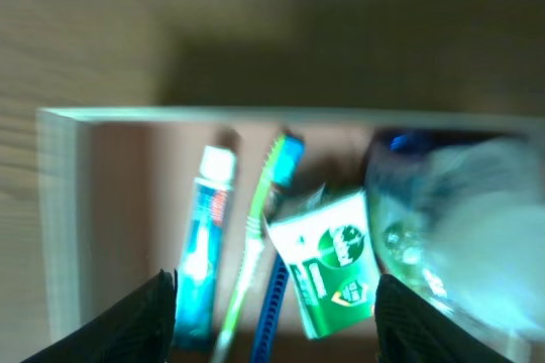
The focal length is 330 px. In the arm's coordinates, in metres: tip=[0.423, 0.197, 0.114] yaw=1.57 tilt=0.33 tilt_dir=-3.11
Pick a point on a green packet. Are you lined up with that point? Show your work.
Green packet: at (321, 240)
Going straight down, the gripper lands at: (277, 221)
Error right in the image ≈ 0.026 m
Error up in the image ≈ -0.010 m
Image right, in the arm's axes = (cos(yaw), sin(yaw)) = (cos(1.57), sin(1.57)) = (0.001, 1.000)
Image up, in the arm's axes = (-sin(yaw), cos(yaw)) = (-1.000, 0.001)
Move = error right · image right + error up · image up = 0.026 · (0.001, 1.000) + (-0.010) · (-1.000, 0.001) = (0.010, 0.026) m
Goal = tip + move = (0.423, 0.197) + (0.010, 0.026) = (0.433, 0.223) m
Length of the move = √(0.010² + 0.026²) = 0.028 m
Lined up (within 0.02 m)? 0.028 ≥ 0.02, so no
